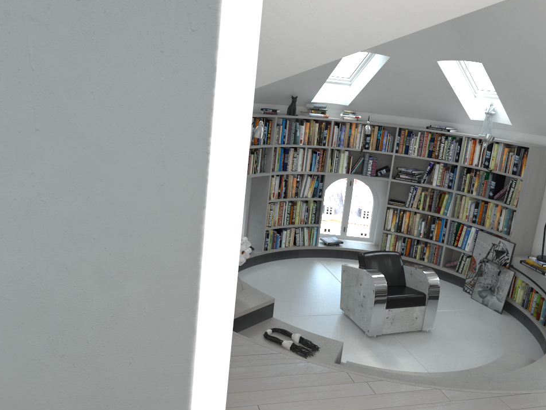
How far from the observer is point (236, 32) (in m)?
1.97

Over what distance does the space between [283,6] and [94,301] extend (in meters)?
1.89

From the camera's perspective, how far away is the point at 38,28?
5.87 ft

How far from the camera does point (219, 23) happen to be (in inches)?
76.7

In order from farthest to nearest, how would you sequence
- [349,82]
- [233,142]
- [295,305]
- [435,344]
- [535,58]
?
[349,82], [295,305], [435,344], [535,58], [233,142]

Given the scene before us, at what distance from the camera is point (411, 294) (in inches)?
213

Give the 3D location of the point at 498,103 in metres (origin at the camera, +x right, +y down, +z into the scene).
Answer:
(2.94, -1.32, 6.59)

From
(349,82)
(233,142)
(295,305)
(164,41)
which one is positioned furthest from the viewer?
(349,82)

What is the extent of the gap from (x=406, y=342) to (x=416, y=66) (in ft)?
10.8

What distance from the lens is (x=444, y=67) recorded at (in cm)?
618

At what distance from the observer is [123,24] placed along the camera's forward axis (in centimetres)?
186

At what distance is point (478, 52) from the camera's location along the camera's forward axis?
17.9 feet

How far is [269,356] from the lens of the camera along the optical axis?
3.45 metres

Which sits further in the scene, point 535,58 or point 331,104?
point 331,104

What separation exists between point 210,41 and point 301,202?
544 centimetres

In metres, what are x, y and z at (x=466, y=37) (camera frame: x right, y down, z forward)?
(2.06, -1.78, 5.35)

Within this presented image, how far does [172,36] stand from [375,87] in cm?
533

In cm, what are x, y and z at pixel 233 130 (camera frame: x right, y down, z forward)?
(-16, -30, 207)

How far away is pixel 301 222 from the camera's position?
7391mm

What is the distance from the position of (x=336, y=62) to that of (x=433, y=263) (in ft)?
10.4

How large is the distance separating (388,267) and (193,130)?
4.21 metres

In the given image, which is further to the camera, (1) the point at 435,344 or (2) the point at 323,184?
(2) the point at 323,184
